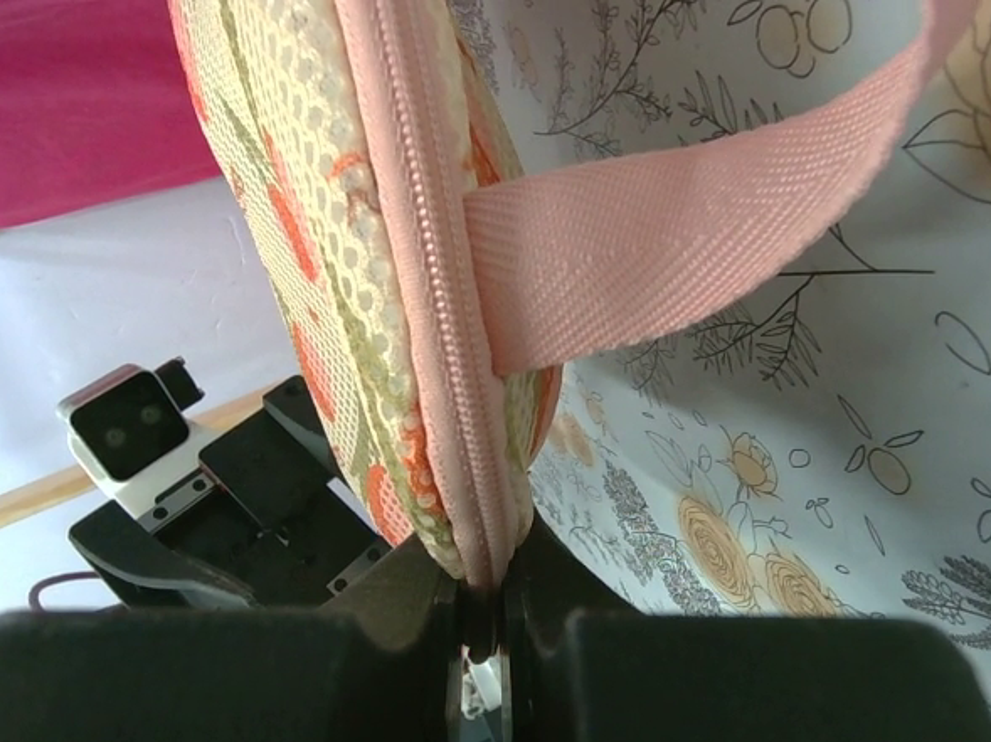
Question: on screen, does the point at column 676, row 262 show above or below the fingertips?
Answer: above

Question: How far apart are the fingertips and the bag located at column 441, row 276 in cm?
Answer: 9 cm

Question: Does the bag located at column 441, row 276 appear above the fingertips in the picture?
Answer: yes

